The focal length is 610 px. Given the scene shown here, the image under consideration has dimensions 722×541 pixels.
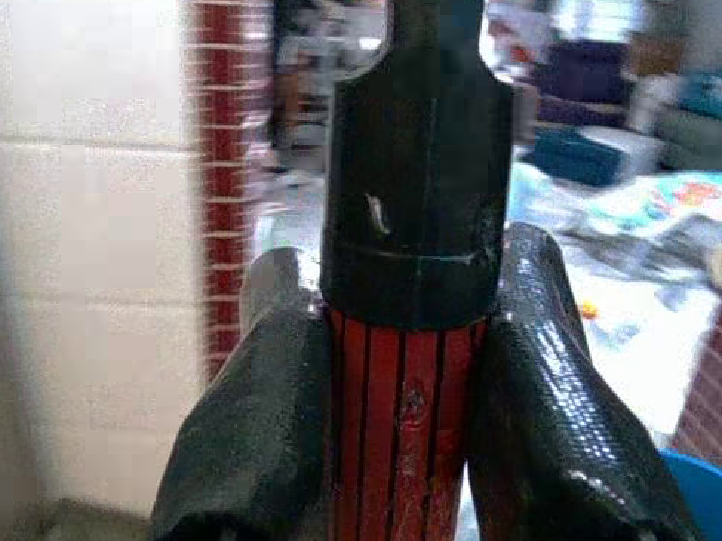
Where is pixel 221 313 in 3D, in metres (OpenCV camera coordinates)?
(-0.201, 0.062, 0.863)

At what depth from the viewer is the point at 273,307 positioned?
7.8 cm

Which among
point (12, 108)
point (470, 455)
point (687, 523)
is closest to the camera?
point (687, 523)

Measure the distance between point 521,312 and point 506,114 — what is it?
24 mm

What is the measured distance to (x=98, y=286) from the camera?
2.791 feet

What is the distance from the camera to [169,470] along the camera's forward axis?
0.196ft

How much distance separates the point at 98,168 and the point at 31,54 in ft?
0.513

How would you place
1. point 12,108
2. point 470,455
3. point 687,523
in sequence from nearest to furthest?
point 687,523 < point 470,455 < point 12,108

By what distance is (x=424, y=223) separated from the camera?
6.7cm

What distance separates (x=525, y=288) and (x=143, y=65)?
0.768m

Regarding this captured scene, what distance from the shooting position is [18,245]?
82.3cm

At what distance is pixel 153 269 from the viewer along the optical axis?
2.766 ft

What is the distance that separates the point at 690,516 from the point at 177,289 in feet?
2.786

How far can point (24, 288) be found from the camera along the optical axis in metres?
0.848

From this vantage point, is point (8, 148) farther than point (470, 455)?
Yes

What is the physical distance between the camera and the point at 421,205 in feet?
0.219

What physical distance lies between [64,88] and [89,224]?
0.596ft

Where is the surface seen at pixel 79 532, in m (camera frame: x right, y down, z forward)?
(-0.459, 0.428, 0.970)

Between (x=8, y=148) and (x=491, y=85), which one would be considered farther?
(x=8, y=148)

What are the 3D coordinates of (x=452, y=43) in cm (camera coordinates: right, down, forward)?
(1.0, -2.4, 6.2)

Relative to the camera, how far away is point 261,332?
7.3cm

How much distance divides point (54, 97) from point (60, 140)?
55 millimetres
